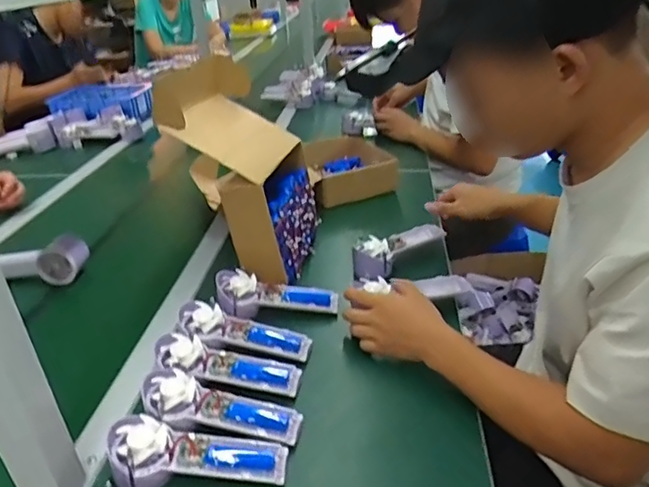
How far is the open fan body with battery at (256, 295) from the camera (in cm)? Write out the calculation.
Edges: (215, 284), (337, 313)
Actual span ≈ 18.2 cm
Span in the image = √((337 − 215)² + (313 − 284)²) = 125 px
Focal length ≈ 540 px
Distance from the camera = focal length × actual span ÷ span in the image = 540 × 18.2 ÷ 125 = 78.6 cm
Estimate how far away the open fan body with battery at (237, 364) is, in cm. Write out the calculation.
Edges: (156, 343), (299, 387)
Actual span ≈ 17.9 cm
Span in the image = √((299 − 156)² + (387 − 343)²) = 150 px
Distance from the camera = focal length × actual span ÷ span in the image = 540 × 17.9 ÷ 150 = 64.4 cm
